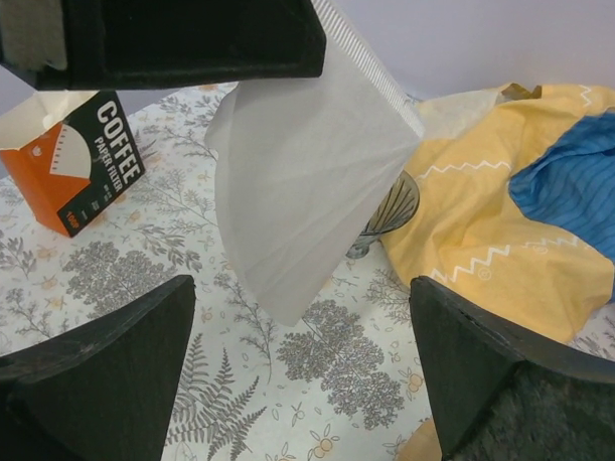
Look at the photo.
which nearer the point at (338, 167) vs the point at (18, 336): The point at (338, 167).
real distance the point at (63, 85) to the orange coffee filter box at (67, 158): 44 centimetres.
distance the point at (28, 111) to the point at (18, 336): 23 centimetres.
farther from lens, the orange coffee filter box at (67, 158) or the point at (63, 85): The orange coffee filter box at (67, 158).
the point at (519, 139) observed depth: 45 centimetres.
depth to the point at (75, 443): 7 centimetres.
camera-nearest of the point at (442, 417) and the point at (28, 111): The point at (442, 417).
